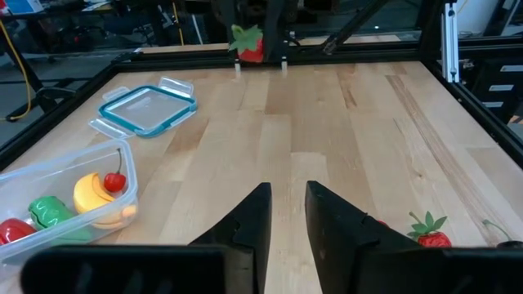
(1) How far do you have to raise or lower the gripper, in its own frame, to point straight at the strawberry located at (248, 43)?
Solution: 6.5 cm up
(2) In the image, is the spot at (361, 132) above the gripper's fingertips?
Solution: yes
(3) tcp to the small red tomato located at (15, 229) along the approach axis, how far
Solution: 12.9 cm
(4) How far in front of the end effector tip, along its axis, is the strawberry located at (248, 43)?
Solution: 19.9 cm
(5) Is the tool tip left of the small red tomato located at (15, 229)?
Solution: no
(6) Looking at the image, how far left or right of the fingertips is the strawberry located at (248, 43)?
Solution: 2.8 cm to the left
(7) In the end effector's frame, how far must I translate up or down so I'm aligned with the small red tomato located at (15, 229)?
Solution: 11.4 cm down
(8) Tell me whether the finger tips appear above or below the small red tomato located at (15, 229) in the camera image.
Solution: above
